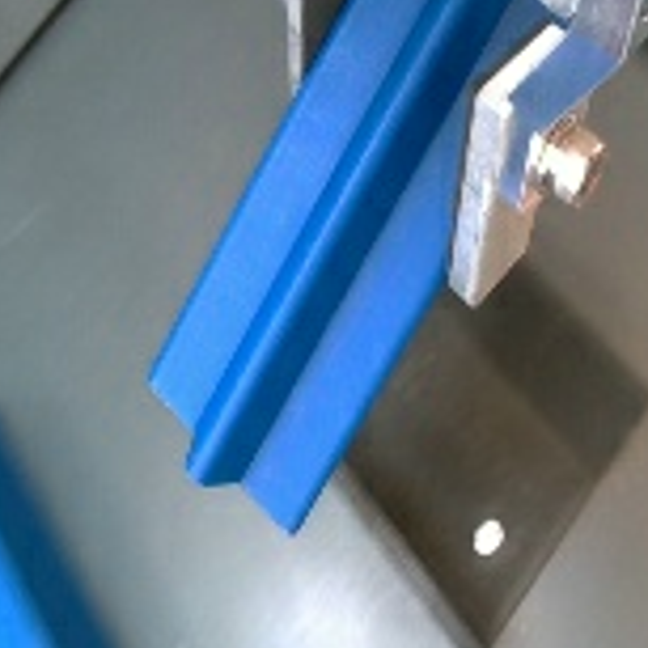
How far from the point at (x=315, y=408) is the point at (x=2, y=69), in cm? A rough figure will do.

approximately 36 cm

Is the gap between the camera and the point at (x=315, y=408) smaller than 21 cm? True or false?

true

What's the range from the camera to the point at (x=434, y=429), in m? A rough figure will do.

approximately 0.30 m

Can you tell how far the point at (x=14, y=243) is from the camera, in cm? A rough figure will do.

approximately 39 cm

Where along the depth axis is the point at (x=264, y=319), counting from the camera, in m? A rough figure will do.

approximately 0.14 m

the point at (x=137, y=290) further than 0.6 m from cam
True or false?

false

